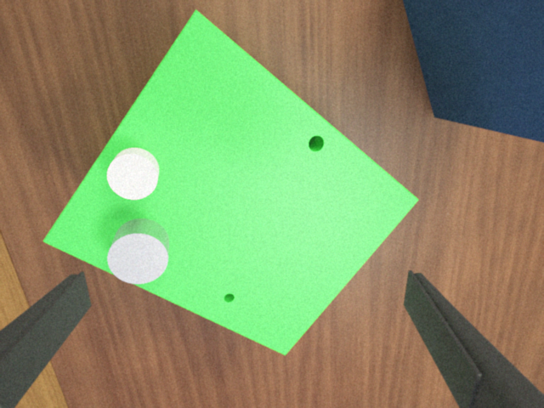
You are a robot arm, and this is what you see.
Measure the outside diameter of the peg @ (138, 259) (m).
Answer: 0.02
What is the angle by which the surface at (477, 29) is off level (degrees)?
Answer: 90
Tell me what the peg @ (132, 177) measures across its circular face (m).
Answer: 0.02
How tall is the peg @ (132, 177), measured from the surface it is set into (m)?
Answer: 0.01
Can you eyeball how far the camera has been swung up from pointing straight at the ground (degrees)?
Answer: 25
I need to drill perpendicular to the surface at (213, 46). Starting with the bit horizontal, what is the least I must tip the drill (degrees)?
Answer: 90
